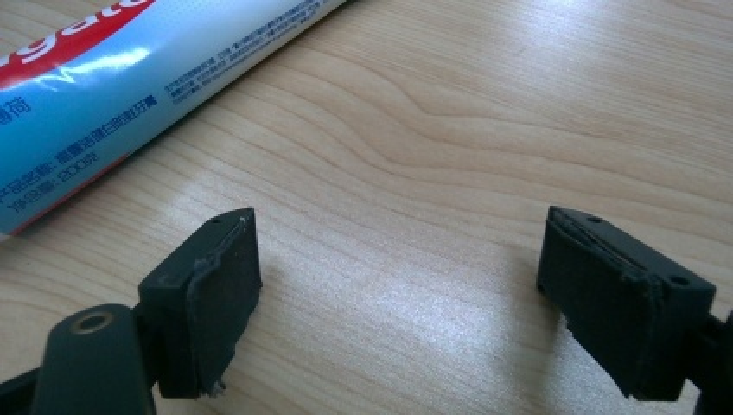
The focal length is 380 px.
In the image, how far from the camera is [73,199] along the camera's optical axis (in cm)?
11.9

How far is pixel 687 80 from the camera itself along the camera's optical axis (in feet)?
0.464

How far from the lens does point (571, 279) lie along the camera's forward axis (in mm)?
77

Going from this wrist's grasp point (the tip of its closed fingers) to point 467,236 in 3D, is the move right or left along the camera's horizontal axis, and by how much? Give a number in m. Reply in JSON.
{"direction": "right", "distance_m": 0.022}

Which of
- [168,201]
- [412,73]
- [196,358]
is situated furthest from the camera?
[412,73]

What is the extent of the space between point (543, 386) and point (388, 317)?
0.138ft

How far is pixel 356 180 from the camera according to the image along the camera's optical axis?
122mm

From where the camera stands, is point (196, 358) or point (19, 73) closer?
point (196, 358)

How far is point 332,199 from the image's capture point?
0.389 ft

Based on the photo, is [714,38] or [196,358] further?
[714,38]

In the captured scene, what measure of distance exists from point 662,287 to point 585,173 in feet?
0.237

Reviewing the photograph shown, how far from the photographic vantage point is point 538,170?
12.3cm

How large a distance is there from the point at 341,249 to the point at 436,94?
0.070 metres

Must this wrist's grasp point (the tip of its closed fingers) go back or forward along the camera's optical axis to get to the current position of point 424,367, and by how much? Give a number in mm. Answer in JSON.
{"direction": "back", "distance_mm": 17}

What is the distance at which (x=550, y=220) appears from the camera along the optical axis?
0.085 m

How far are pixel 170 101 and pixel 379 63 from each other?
7.7cm

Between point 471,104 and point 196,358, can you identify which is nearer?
point 196,358

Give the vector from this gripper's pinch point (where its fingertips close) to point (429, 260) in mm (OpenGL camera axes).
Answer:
(10, -9, 3)

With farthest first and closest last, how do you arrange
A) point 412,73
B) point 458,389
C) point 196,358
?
1. point 412,73
2. point 458,389
3. point 196,358

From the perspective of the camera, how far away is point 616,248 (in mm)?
69

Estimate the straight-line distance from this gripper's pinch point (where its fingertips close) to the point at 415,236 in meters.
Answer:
0.006

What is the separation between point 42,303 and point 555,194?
0.506 ft

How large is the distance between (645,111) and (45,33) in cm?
24.1

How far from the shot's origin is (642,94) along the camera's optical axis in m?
0.139

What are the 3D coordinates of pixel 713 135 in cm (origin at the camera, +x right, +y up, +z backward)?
(12.0, 2.5, -12.9)

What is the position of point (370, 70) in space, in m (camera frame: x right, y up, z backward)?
(0.002, 0.053, -0.146)

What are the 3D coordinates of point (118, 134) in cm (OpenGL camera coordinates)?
(-7.3, 2.1, -10.9)
